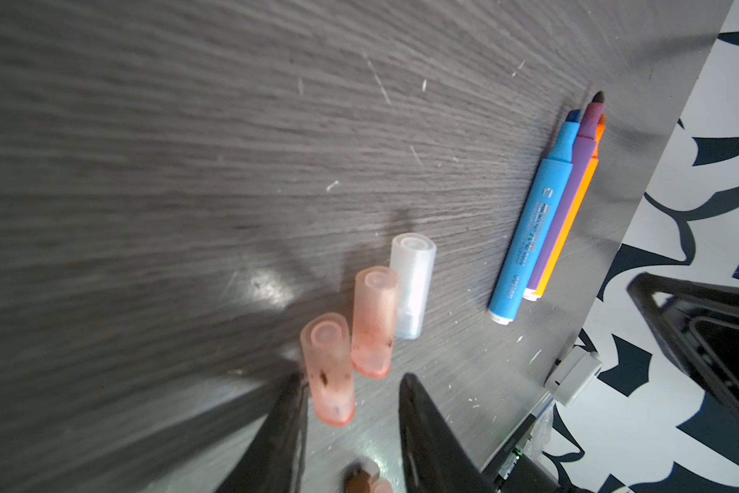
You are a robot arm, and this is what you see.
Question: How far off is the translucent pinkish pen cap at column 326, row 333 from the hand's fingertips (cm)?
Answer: ~2.4 cm

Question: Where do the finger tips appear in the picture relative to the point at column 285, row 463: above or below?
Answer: above

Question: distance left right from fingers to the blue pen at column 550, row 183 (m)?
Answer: right by 0.112 m

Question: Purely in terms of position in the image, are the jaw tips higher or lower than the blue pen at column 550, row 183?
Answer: lower

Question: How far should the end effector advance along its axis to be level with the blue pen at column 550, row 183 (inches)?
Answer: ~3.4 in

